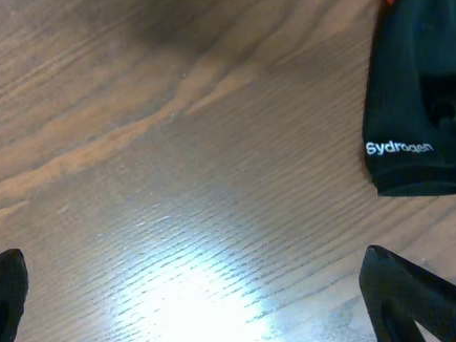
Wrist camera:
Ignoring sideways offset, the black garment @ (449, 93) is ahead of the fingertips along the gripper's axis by 155 mm.
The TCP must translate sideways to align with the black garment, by 176 mm to the right.
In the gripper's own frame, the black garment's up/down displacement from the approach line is 12 mm up.
